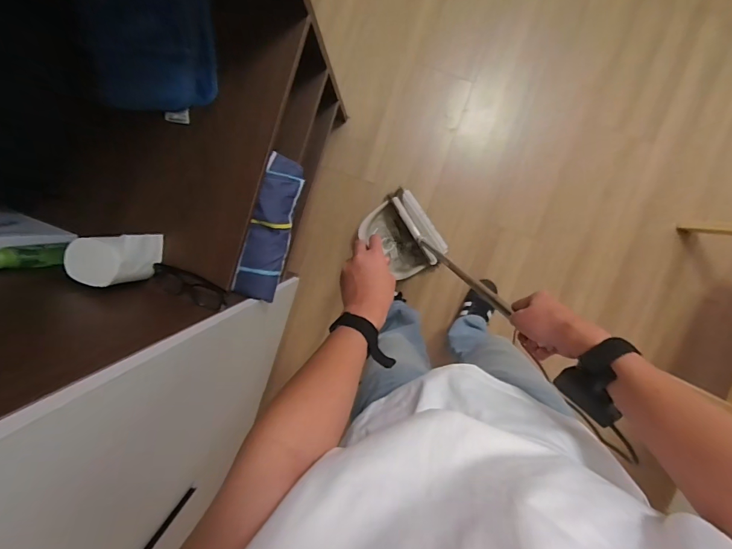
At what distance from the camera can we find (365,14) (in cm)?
128.5

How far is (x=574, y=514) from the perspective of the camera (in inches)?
10.96

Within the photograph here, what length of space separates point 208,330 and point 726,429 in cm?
61.6

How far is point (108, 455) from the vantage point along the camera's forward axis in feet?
1.30

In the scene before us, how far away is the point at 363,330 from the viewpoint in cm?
49.7

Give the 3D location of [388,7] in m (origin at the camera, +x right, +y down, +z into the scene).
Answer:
(0.072, -0.853, 1.273)

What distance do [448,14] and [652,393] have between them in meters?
1.29

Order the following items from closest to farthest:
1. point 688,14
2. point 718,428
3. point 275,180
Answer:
point 718,428
point 275,180
point 688,14

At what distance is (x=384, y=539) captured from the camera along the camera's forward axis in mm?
249

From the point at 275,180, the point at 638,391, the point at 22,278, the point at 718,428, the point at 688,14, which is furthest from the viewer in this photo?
the point at 688,14

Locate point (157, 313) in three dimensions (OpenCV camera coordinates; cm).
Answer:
(-37.1, 6.9, 70.9)

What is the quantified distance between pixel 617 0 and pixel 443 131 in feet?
2.07

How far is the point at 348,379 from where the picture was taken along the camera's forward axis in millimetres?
422

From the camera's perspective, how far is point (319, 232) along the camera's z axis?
1.38m

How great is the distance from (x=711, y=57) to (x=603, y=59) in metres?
0.33

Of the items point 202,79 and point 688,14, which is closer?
point 202,79

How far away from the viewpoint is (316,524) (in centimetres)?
25.1

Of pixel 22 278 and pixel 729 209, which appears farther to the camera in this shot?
pixel 729 209

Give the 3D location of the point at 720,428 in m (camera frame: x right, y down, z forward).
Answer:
(0.271, 0.118, 0.305)

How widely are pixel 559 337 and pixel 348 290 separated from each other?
0.27 meters

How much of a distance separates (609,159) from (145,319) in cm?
135.0

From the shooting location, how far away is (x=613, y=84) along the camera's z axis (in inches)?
48.31

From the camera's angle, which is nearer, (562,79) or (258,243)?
(258,243)
